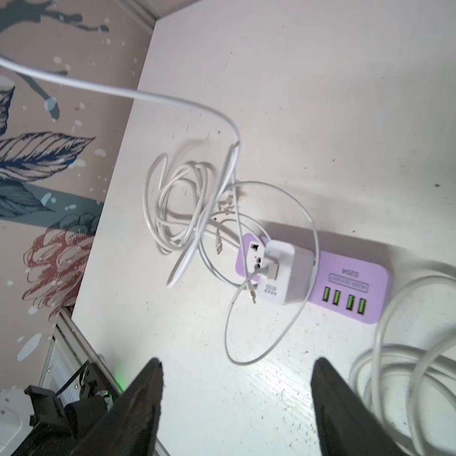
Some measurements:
> Looking down the gripper's axis, how far ahead of the tips is the white plug seen at (286, 258)?
(A) 0.214 m
(B) 0.120 m
B
> fingertips to the purple power strip seen at (355, 277), forward component along the gripper's pointing direction only?
(A) 0.121 m
(B) 0.064 m
A
> By how much, and which way, is the purple power strip seen at (355, 277) off to the side of the gripper?
(A) left 0.106 m
(B) right 0.106 m
B
> Compute the lateral displacement of the white plug seen at (286, 258) from the center of the fingertips.
(A) right 0.043 m
(B) left 0.043 m
A
